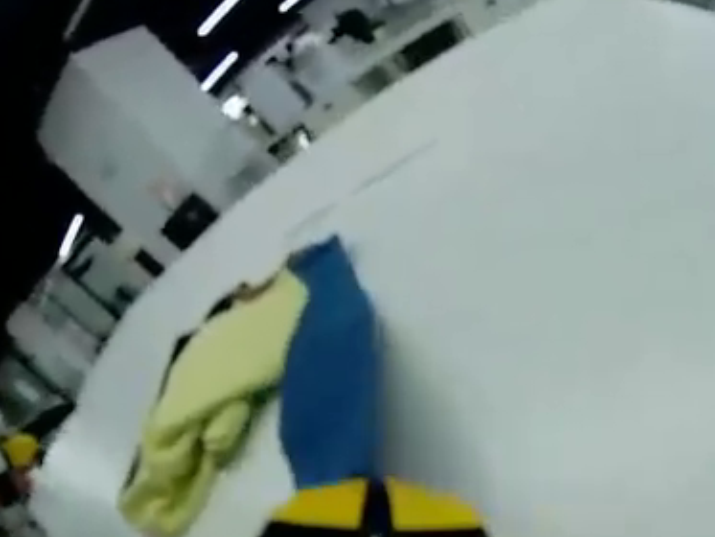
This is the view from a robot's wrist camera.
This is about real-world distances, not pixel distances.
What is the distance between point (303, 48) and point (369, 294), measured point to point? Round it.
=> about 426 cm
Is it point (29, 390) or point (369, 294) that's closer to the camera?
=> point (369, 294)
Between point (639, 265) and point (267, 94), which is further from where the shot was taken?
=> point (267, 94)
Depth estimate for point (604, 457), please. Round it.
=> about 13 cm
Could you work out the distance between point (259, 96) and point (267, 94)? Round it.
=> about 5 cm
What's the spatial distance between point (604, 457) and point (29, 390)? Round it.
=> about 640 cm
